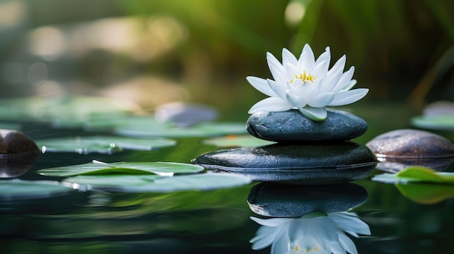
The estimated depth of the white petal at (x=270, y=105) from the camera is 81 cm.
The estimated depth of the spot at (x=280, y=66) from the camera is 80 cm.
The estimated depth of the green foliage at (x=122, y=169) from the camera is 73 cm.
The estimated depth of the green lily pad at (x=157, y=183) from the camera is 70 cm.
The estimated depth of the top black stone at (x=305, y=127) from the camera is 80 cm.
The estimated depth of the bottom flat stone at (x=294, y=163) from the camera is 78 cm.
